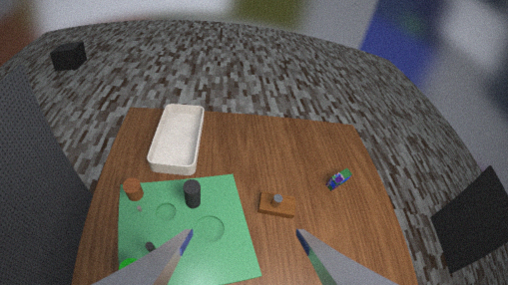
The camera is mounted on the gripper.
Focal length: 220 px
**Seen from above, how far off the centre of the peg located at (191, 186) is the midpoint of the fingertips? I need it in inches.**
5.0

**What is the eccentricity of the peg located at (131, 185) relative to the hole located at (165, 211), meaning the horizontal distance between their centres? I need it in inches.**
2.5

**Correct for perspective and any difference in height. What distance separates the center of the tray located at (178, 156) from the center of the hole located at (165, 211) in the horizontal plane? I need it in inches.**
6.6

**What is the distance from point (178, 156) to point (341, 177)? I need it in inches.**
12.6

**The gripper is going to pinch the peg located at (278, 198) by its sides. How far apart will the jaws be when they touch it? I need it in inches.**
0.6

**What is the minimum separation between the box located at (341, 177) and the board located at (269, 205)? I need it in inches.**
3.4

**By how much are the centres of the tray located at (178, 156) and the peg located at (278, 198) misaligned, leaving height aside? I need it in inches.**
9.1

